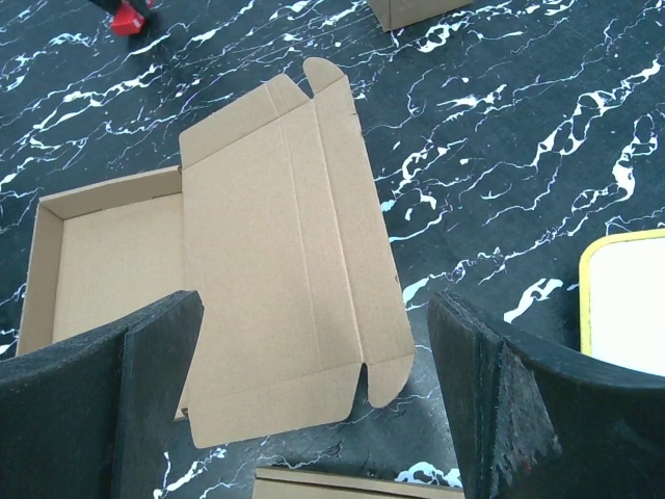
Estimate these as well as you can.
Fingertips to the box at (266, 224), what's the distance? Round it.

14 cm

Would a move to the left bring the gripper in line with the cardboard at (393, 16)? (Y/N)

N

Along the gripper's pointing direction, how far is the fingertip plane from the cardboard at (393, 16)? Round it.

35 cm

